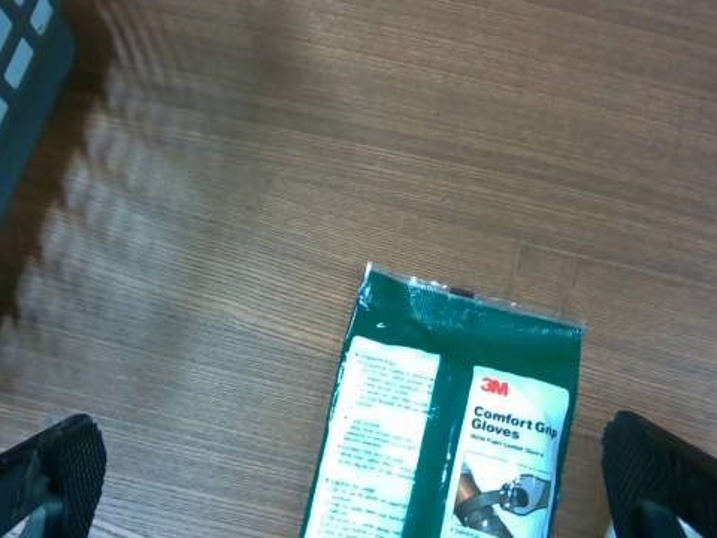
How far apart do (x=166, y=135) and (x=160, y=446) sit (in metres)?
0.193

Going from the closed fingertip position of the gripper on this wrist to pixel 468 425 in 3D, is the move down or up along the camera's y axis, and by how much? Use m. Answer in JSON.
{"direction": "down", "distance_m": 0.052}

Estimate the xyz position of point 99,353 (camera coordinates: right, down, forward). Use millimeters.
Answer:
(-152, 49, 282)

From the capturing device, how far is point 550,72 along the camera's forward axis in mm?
340

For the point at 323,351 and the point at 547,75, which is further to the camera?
the point at 547,75

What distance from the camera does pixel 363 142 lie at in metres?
0.321

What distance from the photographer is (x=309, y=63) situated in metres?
0.334

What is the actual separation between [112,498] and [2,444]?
0.230ft

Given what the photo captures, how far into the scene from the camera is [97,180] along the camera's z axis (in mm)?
307

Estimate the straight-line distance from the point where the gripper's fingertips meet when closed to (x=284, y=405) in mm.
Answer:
194

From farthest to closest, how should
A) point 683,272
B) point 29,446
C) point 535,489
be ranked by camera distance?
1. point 683,272
2. point 535,489
3. point 29,446

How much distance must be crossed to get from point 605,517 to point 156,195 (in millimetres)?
329

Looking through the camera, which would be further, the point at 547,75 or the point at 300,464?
the point at 547,75

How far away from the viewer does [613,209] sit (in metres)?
0.317

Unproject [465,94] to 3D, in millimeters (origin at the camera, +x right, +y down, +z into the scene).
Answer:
(73, -120, 333)

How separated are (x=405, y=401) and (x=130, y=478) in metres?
0.159

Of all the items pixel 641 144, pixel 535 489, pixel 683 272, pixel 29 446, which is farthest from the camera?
pixel 641 144

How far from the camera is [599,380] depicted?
29.0 centimetres

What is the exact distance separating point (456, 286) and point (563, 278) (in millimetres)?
69

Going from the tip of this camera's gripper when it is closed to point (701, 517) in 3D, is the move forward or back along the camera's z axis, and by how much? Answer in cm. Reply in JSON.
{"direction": "back", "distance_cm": 2.8}

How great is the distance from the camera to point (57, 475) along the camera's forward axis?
0.265 ft

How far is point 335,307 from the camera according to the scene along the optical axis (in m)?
0.294

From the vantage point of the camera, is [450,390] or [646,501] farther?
[450,390]

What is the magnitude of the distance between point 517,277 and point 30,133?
31.7 centimetres

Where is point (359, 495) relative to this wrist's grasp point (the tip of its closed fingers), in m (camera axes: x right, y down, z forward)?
(0.001, 0.087, 0.162)

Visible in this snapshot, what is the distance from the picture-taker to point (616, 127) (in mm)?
331

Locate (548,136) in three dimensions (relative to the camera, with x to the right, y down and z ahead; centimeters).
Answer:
(12.9, -9.0, 32.8)
